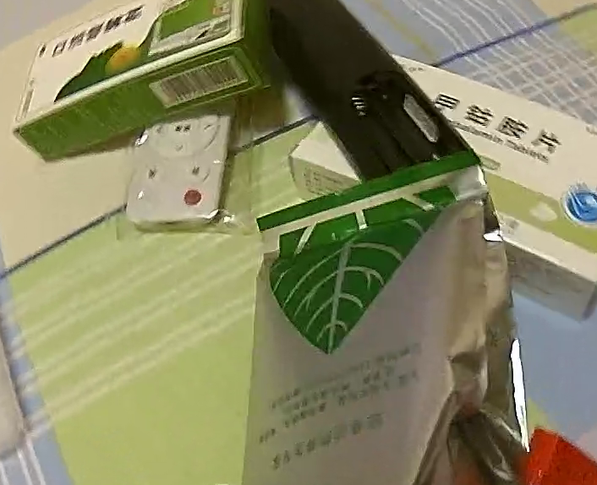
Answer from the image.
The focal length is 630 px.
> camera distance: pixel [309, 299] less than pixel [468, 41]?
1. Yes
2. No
1
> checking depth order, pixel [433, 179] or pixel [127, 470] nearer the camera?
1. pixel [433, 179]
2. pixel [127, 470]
1
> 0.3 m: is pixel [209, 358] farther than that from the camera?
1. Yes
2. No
2
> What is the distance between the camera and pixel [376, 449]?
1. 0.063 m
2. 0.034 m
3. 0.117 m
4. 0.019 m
3
